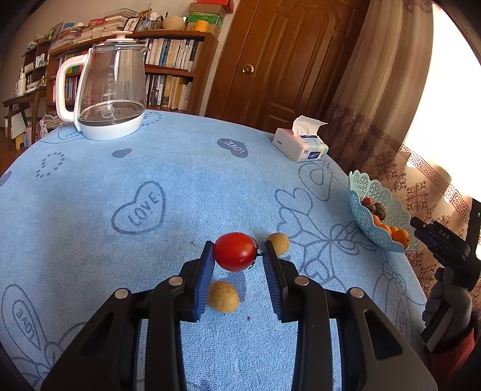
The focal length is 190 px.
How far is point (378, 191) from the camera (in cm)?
35.4
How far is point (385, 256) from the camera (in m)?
0.247
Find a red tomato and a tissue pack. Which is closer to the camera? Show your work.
Red tomato: pixel (235, 252), depth ≈ 10.8 cm
Tissue pack: pixel (300, 144), depth ≈ 38.2 cm
Depths: 10.8 < 38.2
Closer: red tomato
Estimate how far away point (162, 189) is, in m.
0.215
